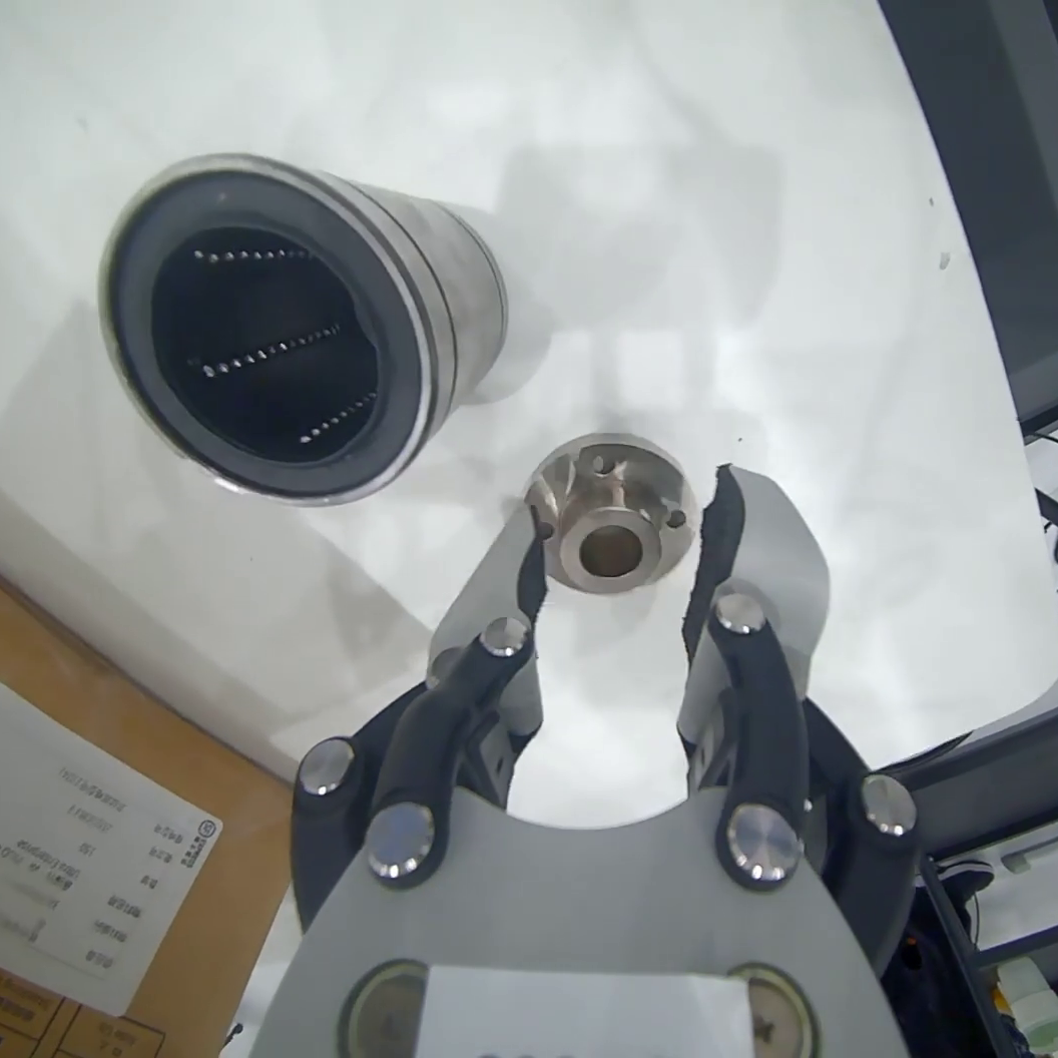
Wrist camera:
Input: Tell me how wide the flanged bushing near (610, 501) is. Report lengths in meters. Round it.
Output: About 0.04 meters, judging by the image.
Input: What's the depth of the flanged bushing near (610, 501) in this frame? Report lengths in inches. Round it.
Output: Its depth is about 5 inches.
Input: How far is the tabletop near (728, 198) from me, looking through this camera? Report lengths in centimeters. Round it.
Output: I'd estimate 12 centimeters.
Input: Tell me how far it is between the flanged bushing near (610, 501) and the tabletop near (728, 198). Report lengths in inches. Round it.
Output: Approximately 3 inches.
